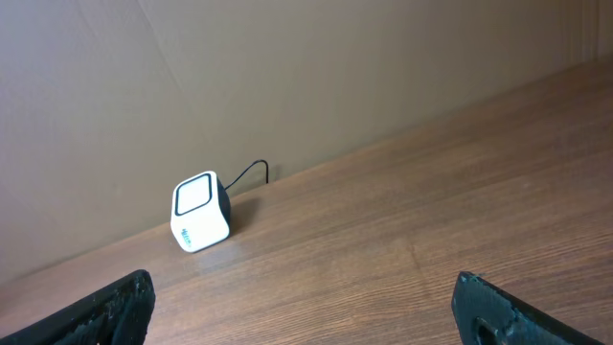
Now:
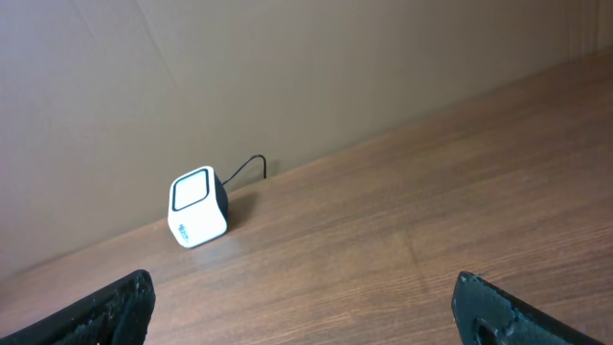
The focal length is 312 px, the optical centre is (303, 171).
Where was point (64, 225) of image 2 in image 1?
[67, 229]
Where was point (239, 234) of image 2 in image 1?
[242, 239]
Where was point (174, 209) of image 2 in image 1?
[177, 213]
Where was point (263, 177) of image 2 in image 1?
[266, 182]
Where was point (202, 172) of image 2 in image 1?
[205, 176]
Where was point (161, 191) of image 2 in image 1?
[162, 196]
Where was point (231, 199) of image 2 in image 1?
[233, 204]
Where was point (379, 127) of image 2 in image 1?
[381, 133]
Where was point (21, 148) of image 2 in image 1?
[26, 152]
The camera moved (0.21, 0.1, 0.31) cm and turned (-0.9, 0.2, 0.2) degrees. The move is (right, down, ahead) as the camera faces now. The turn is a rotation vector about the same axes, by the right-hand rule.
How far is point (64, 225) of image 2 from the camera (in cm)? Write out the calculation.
Same point in image 1: (67, 229)
Lens distortion: small
Corrected for the turn = (67, 229) rotated by (0.9, -0.2, -0.2) degrees = (66, 225)
Shift in x = 66 - 64 = 2 px, too small to triangulate
Depth ≈ 71.2 cm
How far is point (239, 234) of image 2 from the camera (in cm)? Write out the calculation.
Same point in image 1: (242, 239)
Lens distortion: small
Corrected for the turn = (242, 239) rotated by (0.9, -0.2, -0.2) degrees = (241, 234)
Shift in x = 241 - 239 = 2 px, too small to triangulate
Depth ≈ 50.4 cm
